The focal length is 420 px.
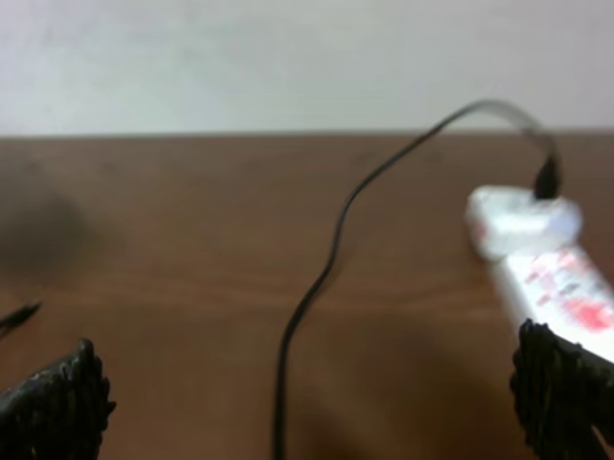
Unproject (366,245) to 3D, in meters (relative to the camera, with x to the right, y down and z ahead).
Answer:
(0.054, 0.014, 0.378)

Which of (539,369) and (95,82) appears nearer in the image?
(539,369)

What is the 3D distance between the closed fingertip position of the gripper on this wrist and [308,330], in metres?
0.209

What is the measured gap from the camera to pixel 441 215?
16.30 inches

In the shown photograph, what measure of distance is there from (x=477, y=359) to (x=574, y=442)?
206mm

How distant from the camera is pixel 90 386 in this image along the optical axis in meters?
0.083

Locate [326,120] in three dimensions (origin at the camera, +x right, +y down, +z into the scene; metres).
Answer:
(0.028, -0.155, 0.590)

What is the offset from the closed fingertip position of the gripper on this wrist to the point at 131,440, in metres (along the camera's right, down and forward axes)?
(-0.100, 0.088, 0.143)

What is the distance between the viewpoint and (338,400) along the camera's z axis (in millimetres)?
253

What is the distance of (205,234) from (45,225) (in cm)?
18.1

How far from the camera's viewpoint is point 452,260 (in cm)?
35.7

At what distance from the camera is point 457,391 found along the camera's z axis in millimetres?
255

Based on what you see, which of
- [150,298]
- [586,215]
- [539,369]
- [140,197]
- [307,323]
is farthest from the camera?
[140,197]

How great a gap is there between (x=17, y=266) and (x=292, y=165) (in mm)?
311

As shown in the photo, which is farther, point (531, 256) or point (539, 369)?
point (531, 256)

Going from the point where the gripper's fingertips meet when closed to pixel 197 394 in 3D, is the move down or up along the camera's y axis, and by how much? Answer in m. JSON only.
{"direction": "down", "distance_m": 0.070}

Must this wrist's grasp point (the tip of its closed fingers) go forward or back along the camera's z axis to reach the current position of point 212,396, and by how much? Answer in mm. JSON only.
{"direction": "forward", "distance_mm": 164}

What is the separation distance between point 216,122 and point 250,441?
473mm

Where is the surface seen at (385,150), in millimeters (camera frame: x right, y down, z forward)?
(103, -104, 544)

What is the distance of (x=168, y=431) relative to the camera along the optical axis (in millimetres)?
242

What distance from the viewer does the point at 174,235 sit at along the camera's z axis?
1.331 ft

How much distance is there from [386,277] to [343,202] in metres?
0.125

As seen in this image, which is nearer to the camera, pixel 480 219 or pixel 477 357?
pixel 477 357

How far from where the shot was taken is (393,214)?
42.0 centimetres

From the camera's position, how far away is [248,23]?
0.526m

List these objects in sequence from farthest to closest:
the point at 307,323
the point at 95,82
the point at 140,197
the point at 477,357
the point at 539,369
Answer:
1. the point at 95,82
2. the point at 140,197
3. the point at 307,323
4. the point at 477,357
5. the point at 539,369

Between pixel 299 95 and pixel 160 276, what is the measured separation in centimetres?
33.4
